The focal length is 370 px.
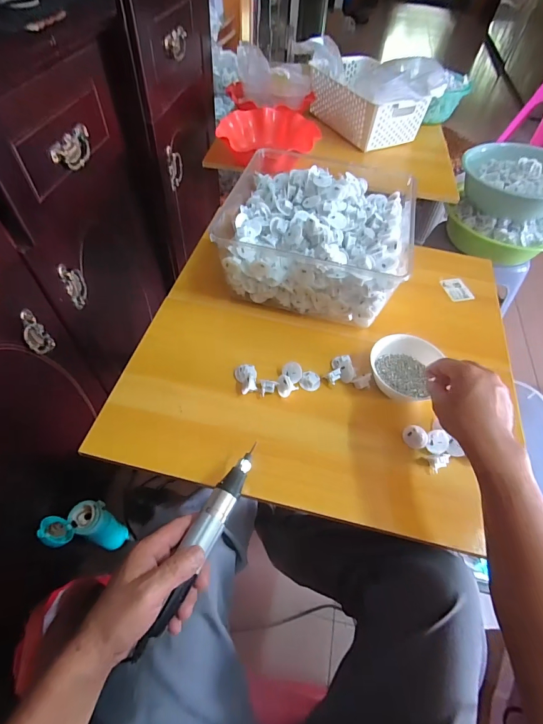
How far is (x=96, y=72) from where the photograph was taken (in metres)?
0.536

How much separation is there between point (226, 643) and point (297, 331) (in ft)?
1.447

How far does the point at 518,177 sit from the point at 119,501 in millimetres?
1270

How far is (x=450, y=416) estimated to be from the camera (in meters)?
0.420

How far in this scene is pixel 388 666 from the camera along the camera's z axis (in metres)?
0.456

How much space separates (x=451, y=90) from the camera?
932 mm

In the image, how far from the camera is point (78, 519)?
2.297ft

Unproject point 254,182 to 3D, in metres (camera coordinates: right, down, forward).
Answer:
(-0.030, -0.324, 0.664)

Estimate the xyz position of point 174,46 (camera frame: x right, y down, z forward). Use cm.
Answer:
(-17.4, -56.5, 65.7)

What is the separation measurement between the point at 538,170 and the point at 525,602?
101.2cm

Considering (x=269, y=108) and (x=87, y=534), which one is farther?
(x=269, y=108)

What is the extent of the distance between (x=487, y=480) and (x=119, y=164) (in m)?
0.734

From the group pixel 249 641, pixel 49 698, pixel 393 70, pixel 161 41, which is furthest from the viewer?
pixel 393 70

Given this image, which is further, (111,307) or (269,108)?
(269,108)

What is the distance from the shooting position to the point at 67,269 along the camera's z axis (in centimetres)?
58.8

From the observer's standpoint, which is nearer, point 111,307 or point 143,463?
point 143,463

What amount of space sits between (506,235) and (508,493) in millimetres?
847

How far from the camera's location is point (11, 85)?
16.03 inches

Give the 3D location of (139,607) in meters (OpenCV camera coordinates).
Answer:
(-0.114, 0.212, 0.317)

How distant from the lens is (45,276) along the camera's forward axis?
0.547 m

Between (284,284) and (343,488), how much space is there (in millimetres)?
320

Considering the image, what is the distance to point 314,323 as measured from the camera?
2.110ft

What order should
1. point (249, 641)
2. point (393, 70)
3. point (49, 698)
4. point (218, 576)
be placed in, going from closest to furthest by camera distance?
point (49, 698) → point (218, 576) → point (249, 641) → point (393, 70)
